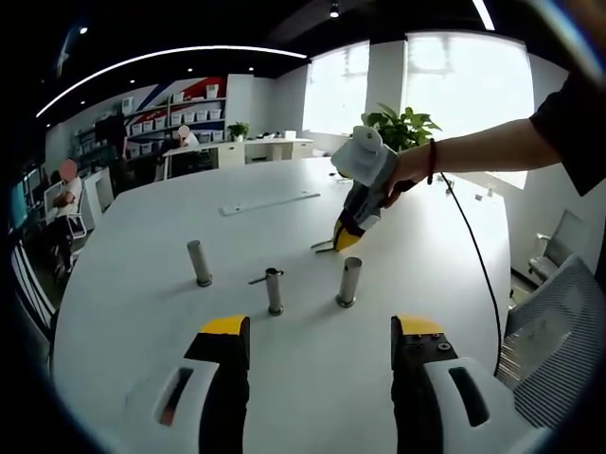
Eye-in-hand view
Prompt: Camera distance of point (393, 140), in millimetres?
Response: Roughly 718 millimetres

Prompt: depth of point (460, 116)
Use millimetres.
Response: Roughly 1632 millimetres

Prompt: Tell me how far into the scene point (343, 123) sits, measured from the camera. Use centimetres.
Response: Roughly 320.5 centimetres

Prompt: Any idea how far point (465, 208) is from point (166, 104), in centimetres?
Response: Roughly 566.2 centimetres

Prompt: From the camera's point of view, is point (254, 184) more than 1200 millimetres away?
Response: No

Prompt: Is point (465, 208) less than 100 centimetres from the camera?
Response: Yes

